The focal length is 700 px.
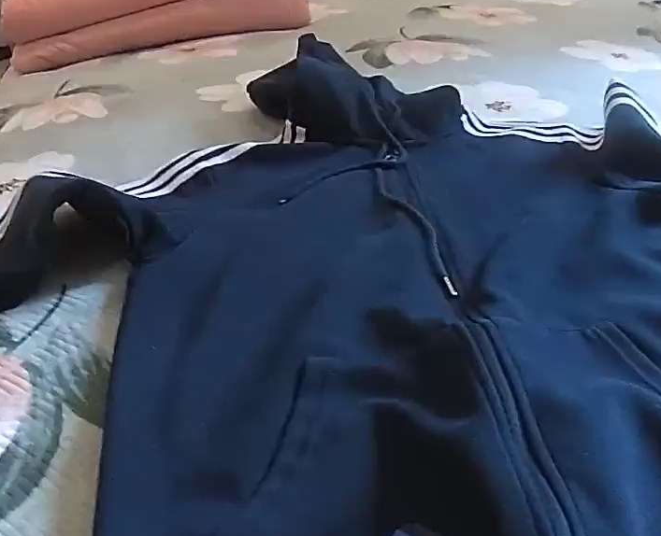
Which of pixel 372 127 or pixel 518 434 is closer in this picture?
pixel 518 434

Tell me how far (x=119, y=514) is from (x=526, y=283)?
34.5 cm

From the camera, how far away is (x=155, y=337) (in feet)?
1.600

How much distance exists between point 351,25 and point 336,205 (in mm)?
810

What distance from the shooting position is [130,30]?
1.277m

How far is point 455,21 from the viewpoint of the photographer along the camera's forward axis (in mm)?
1317

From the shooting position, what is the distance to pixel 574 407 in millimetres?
375

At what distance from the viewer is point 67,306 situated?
54.6 centimetres

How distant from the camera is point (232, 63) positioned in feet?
3.721

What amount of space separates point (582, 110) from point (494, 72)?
7.51 inches

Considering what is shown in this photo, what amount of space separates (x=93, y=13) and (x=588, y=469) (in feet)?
4.145

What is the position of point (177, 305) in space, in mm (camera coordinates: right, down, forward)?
(-117, 29, 521)

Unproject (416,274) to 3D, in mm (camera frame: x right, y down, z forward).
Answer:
(68, 4, 544)

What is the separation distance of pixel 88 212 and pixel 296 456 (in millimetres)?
338

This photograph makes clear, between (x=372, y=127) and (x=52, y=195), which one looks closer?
(x=52, y=195)

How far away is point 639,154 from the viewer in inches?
26.33

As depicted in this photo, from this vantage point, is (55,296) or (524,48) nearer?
(55,296)

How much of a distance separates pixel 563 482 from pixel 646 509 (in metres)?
0.060

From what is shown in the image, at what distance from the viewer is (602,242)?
0.572 meters

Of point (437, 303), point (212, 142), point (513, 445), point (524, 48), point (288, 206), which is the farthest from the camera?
point (524, 48)

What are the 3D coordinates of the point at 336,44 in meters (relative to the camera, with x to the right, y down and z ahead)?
(0.023, -0.403, 1.208)

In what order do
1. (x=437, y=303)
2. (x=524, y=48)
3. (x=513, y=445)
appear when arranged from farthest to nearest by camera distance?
(x=524, y=48)
(x=437, y=303)
(x=513, y=445)

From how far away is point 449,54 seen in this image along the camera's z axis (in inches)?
43.38
